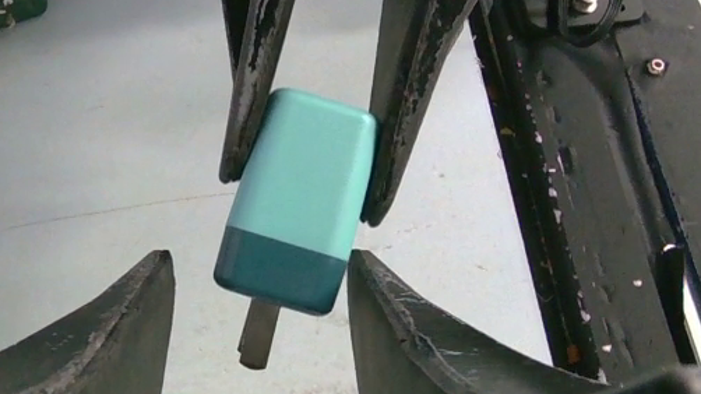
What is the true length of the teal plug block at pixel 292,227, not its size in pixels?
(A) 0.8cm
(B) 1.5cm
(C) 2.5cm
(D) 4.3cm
D

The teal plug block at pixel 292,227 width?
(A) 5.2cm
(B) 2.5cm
B

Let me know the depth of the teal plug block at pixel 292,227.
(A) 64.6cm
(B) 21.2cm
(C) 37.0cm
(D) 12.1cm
D

